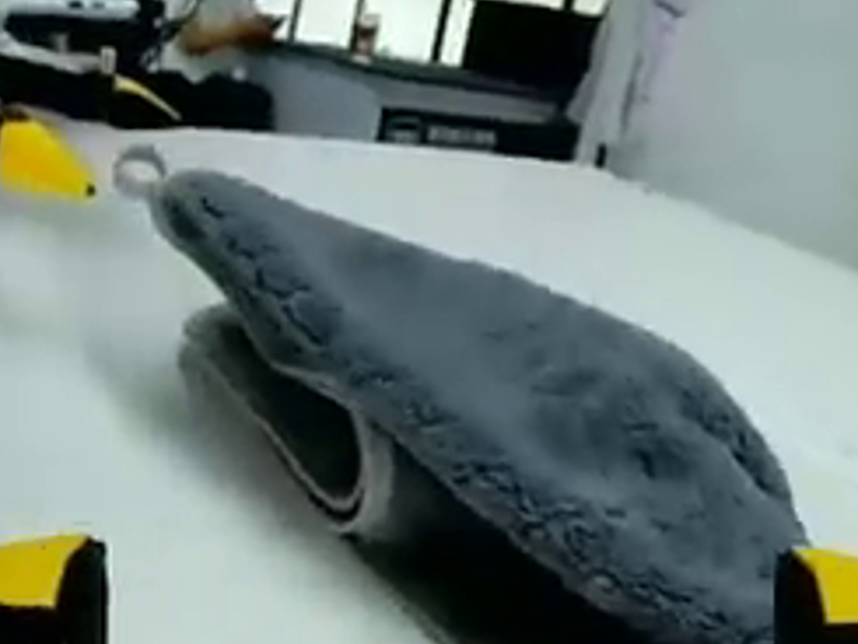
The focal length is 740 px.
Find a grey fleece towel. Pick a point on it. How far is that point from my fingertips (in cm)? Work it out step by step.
Where the fingertips would meet: pixel (484, 522), depth: about 12.8 cm
Grey fleece towel: pixel (611, 467), depth: about 19.3 cm
Ahead = object depth - fingertip depth = 19.3 - 12.8 = 6.5 cm
Right of the fingertips: about 4.1 cm
Down from the fingertips: about 1.3 cm
Straight-line distance = sqrt(ahead^2 + right^2 + down^2) = sqrt(6.5^2 + 4.1^2 + 1.3^2) = 7.8 cm
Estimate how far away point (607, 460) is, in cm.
19.5
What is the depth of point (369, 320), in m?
0.220
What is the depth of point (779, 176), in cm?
241.5
